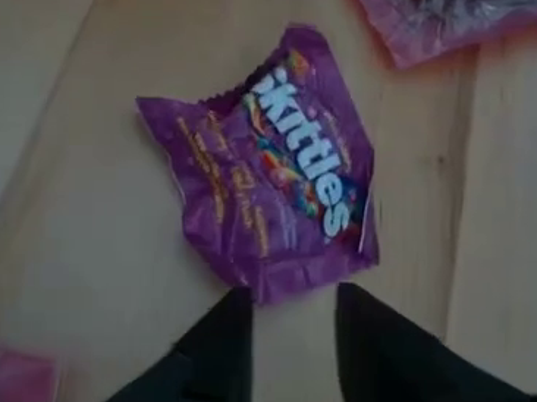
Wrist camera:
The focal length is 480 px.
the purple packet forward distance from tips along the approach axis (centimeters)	5
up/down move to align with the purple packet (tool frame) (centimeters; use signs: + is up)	2
